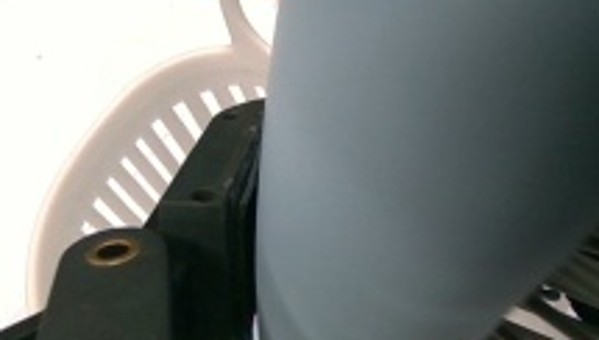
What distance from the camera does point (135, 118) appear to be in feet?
0.555

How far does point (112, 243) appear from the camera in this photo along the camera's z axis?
7.7 centimetres

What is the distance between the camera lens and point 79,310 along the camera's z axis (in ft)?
0.219

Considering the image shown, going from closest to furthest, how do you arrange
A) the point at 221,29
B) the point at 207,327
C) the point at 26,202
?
the point at 207,327, the point at 26,202, the point at 221,29

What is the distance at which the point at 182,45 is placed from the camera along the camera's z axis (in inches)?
12.65

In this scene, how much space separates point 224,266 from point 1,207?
0.238 meters

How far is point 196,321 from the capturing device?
82 millimetres

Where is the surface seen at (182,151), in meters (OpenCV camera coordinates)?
(-0.034, -0.006, 0.183)

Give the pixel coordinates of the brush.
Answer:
(494, 76)

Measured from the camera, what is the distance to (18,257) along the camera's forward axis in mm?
265

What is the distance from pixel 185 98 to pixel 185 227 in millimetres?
100

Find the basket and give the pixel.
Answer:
[118,190]

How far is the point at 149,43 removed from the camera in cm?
32.8

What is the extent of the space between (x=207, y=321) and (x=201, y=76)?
0.337 feet

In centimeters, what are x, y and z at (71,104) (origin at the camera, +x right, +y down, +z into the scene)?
(-11.4, -3.3, 31.4)

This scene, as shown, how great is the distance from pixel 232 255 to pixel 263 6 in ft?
0.863

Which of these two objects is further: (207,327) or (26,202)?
(26,202)

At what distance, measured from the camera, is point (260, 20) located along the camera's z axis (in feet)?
1.041
